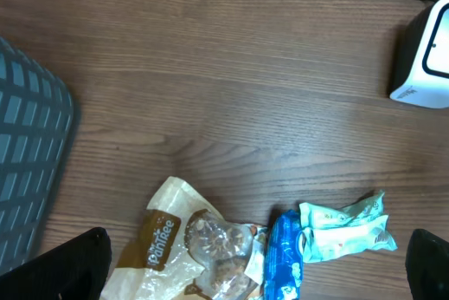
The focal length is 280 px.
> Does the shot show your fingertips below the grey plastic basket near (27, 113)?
Yes
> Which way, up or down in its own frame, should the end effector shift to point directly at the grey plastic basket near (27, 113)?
Down
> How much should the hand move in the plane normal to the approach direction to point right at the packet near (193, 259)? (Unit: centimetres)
Left 7.7 cm, then down 21.0 cm
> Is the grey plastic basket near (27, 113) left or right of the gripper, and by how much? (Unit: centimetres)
Left 22.3 cm
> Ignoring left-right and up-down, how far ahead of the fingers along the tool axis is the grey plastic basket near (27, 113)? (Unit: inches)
7.4 in
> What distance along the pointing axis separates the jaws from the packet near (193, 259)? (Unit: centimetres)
17.9 cm
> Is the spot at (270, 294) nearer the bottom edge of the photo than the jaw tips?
Yes
